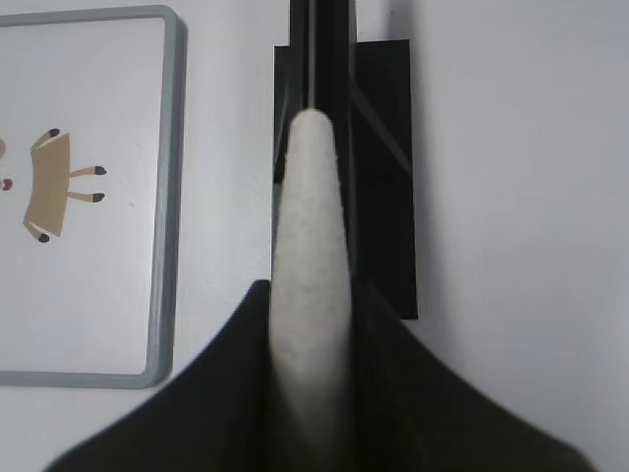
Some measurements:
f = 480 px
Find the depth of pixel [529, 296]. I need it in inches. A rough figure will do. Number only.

10

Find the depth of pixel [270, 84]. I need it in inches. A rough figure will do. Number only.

11

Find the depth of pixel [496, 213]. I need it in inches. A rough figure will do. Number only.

10

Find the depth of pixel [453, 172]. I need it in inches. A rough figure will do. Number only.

10

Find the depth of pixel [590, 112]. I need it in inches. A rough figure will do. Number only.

10

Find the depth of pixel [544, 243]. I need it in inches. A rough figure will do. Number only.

10

